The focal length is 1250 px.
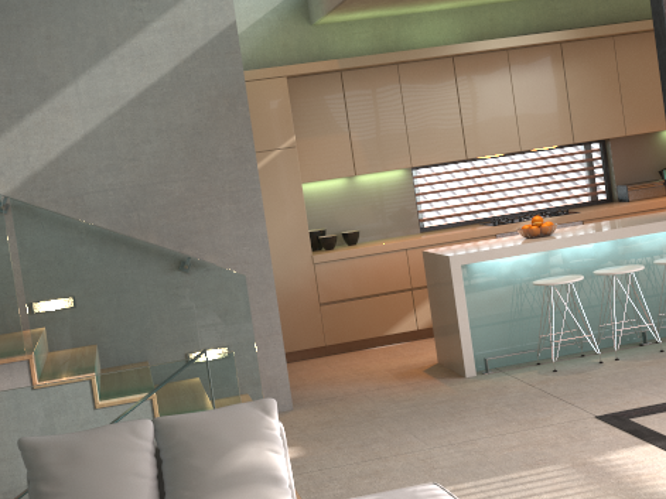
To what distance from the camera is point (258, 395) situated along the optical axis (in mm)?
7507

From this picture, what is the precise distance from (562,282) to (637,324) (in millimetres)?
1036

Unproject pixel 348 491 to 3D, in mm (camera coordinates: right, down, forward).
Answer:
(83, 1257, 6552)

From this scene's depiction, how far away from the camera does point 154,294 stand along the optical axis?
24.2 ft

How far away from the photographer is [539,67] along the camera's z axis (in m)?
11.5

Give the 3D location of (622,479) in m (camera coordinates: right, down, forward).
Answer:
(1.40, 1.11, 6.01)

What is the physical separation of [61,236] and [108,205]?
1365mm

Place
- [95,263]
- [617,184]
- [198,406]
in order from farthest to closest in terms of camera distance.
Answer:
[617,184] > [95,263] > [198,406]

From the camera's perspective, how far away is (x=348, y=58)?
1091 cm

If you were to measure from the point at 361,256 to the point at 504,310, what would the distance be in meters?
2.03

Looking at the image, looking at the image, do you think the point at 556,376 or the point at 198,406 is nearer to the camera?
the point at 198,406

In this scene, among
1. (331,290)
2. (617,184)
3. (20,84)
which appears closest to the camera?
(20,84)

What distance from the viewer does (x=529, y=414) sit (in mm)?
7652

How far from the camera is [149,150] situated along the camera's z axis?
8.63 metres

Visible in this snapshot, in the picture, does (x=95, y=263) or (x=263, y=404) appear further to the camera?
(x=95, y=263)

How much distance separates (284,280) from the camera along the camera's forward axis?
10.9 metres

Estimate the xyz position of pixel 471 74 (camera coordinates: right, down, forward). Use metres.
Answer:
(1.27, -1.60, 11.35)

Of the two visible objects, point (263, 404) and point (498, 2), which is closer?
point (263, 404)

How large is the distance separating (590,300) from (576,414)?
6.94 ft

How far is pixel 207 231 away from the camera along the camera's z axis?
8.73m

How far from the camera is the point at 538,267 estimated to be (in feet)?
30.6

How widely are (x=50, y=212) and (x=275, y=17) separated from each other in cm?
470

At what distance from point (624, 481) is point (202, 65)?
4.27 metres
